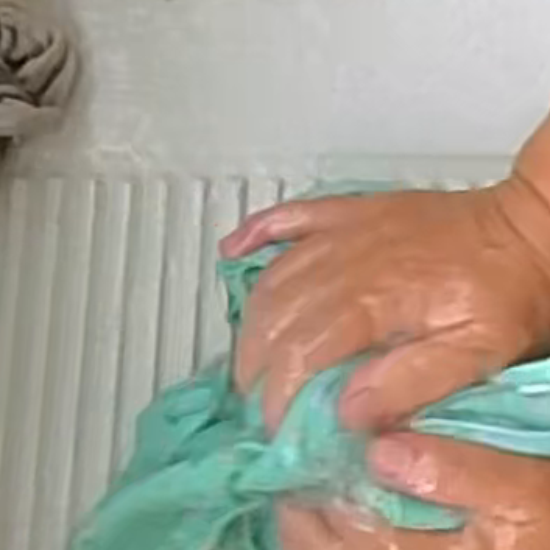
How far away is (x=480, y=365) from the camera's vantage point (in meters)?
0.374

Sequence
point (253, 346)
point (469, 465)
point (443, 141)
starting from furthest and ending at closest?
point (443, 141) > point (253, 346) > point (469, 465)

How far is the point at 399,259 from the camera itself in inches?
15.14

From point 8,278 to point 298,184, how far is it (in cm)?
14.5

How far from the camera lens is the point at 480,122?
492 millimetres

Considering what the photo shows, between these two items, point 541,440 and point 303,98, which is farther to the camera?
point 303,98

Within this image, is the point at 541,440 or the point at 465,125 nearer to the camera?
the point at 541,440

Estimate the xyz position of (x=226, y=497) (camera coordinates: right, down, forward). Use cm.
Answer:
(-1.8, 8.3, 41.0)

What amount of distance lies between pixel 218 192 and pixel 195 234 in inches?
0.89

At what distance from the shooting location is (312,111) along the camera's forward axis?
50.4 centimetres

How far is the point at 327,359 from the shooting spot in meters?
0.379

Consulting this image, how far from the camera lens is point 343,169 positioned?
0.495 m

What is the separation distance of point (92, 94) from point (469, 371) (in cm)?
24.6

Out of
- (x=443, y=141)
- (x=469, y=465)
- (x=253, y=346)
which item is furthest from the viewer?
(x=443, y=141)

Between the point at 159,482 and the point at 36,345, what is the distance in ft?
0.400

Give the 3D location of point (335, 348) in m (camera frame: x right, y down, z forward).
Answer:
(0.021, 0.025, 0.380)

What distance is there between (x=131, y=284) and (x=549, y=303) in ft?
0.675

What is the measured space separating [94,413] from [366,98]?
191 mm

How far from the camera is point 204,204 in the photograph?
1.651 ft

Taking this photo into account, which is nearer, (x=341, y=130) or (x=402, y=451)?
(x=402, y=451)

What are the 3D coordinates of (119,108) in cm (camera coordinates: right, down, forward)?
(-7.5, -8.0, 51.8)

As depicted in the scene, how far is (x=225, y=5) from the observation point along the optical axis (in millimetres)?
522

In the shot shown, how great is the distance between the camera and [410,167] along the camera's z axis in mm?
490
